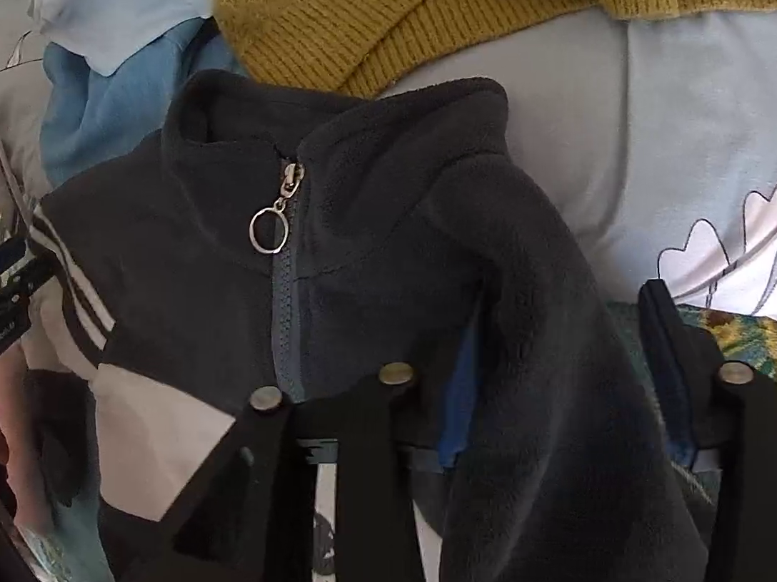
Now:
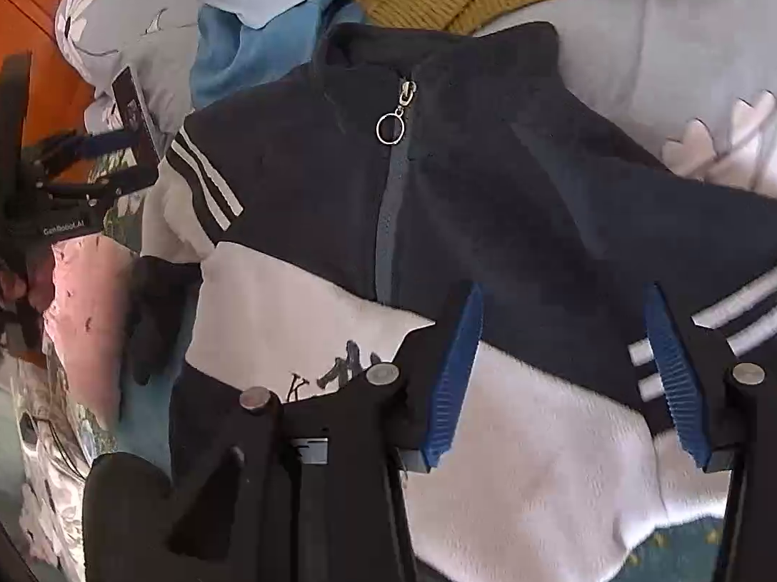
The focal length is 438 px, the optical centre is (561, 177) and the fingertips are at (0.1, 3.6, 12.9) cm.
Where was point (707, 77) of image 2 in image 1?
[716, 163]
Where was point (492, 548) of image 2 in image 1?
out of view
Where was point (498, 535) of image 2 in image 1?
out of view
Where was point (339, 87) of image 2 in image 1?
[196, 173]
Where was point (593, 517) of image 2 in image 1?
out of view
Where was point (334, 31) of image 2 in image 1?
[195, 83]
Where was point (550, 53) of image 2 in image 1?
[494, 125]
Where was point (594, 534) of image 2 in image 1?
out of view
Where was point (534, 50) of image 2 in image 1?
[472, 120]
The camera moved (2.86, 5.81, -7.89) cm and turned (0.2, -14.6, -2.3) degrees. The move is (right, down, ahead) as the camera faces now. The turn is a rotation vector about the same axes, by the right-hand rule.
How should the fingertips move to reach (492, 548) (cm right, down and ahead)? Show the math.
In image 1: out of view, so can't triangulate
Depth by eye ≈ 17.1 cm
Right of the camera ≈ -3.8 cm
Down from the camera ≈ 20.2 cm
From the fingertips = (right, down, depth) − fingertips = (-3.8, 20.2, 17.1) − (0.1, 3.6, 12.9) = (-3.9, 16.6, 4.2) cm
Would closing now pinch that exact spot? no
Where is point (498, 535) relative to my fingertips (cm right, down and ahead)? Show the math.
In image 1: out of view, so can't triangulate
Depth by eye ≈ 17.6 cm
Right of the camera ≈ -3.4 cm
Down from the camera ≈ 19.4 cm
From the fingertips = (right, down, depth) − fingertips = (-3.4, 19.4, 17.6) − (0.1, 3.6, 12.9) = (-3.5, 15.8, 4.7) cm
Would closing now pinch that exact spot? no
